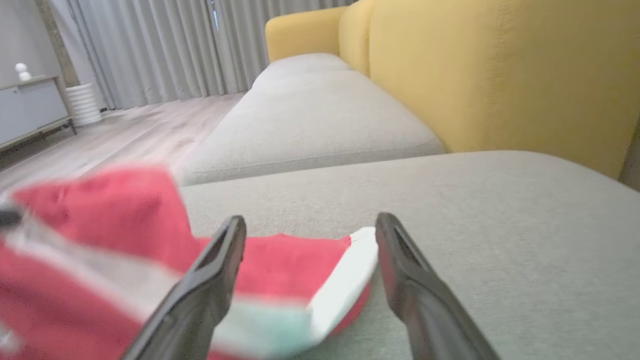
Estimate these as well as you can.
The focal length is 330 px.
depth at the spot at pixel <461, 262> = 26cm
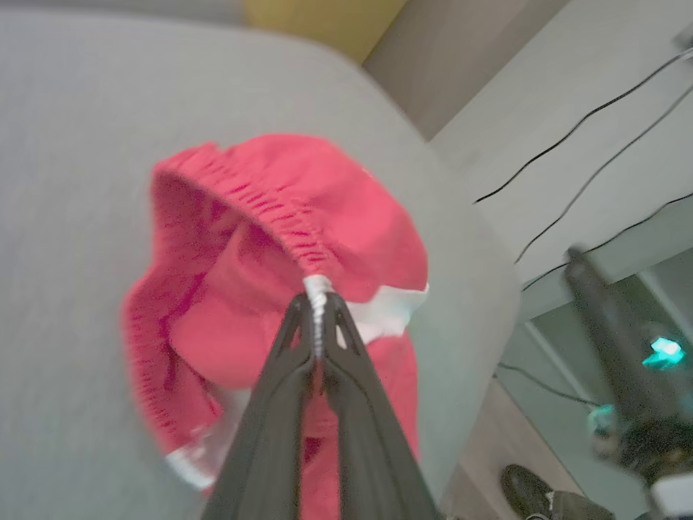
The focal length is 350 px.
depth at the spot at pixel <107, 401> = 15cm
